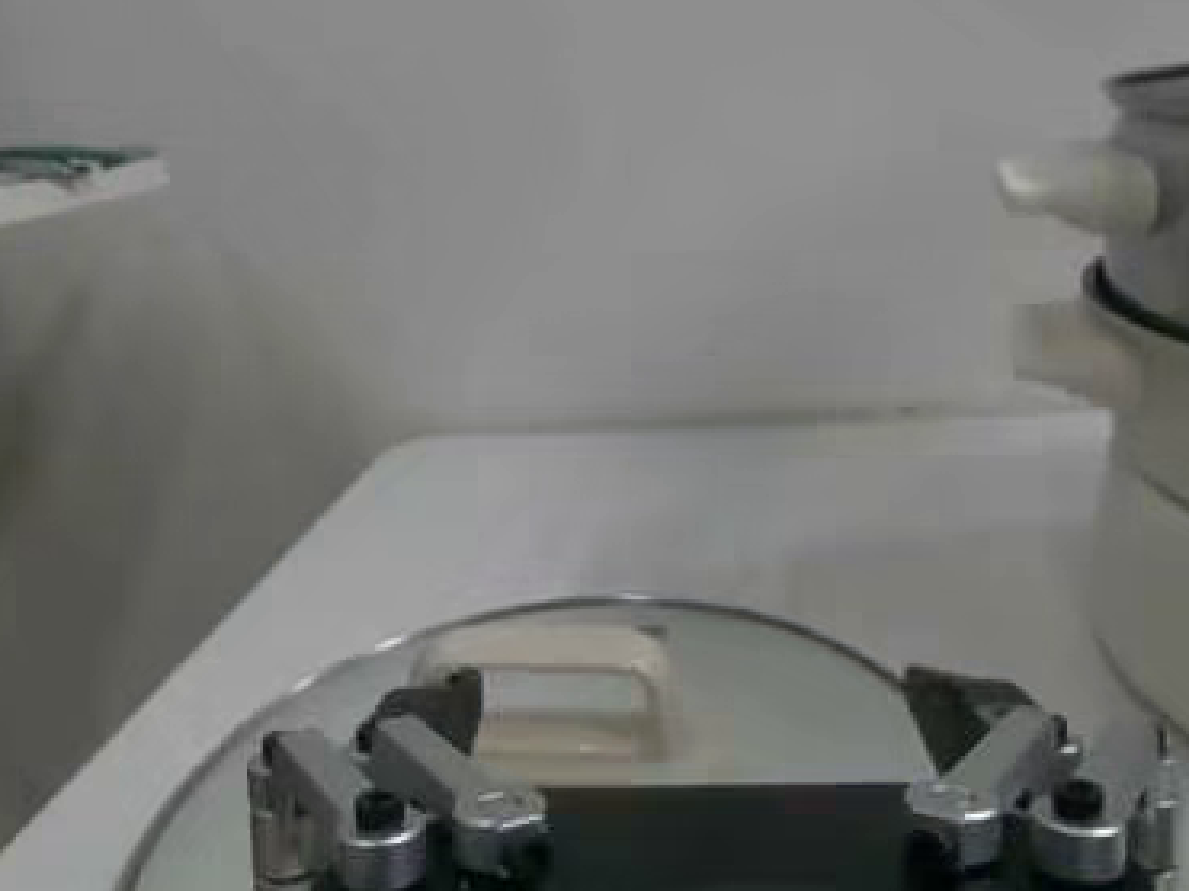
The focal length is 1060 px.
Operator: Find the distance between the handle at <1084, 181> and the camera.
Robot: Approximately 34.1 cm.
Operator: How long is the handle at <1084, 181>, as best you can tell?
Robot: Approximately 5.3 cm.
